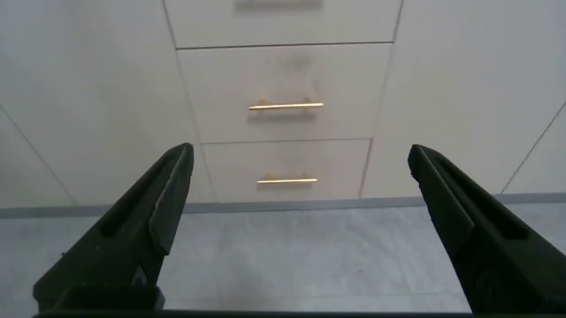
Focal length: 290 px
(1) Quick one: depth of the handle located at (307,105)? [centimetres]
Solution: 63.5 centimetres.
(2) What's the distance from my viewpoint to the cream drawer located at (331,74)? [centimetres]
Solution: 59.5 centimetres.
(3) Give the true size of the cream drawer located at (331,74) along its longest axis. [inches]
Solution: 16.2 inches.
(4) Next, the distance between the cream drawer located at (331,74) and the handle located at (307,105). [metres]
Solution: 0.083 metres.
